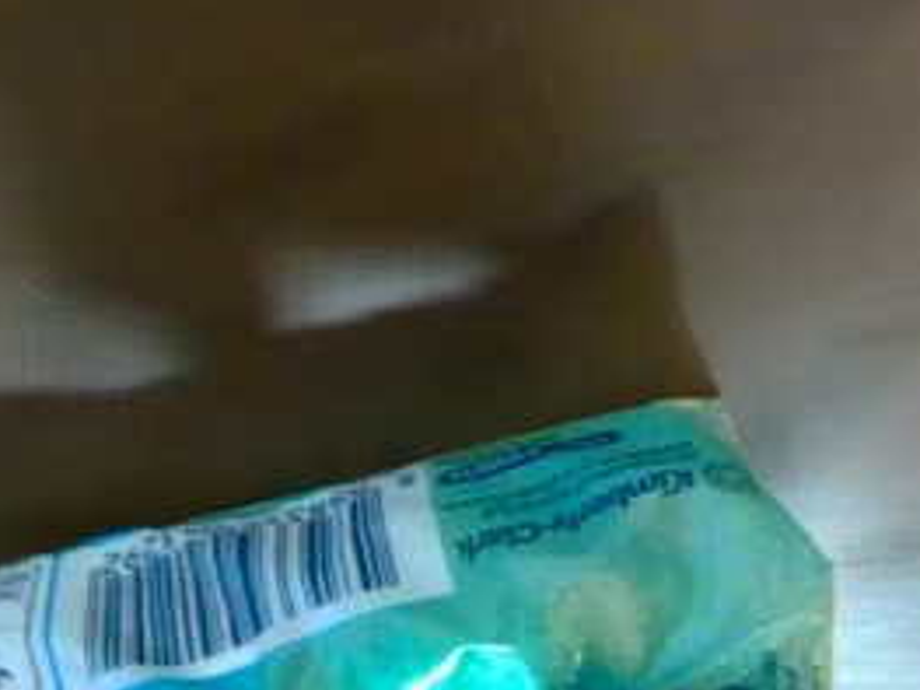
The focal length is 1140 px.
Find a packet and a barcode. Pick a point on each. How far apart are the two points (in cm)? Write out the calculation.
Packet: at (564, 583), depth ≈ 8.5 cm
Barcode: at (190, 597), depth ≈ 9.1 cm
Gap across the image ≈ 2.9 cm
Depth gap = 9.1 - 8.5 = 0.6 cm
Total distance = √(gap across the image² + depth gap²) = √(2.9² + 0.6²) = 3.0 cm
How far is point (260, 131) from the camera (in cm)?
8.3
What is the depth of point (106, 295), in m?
0.090
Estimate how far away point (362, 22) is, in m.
0.079
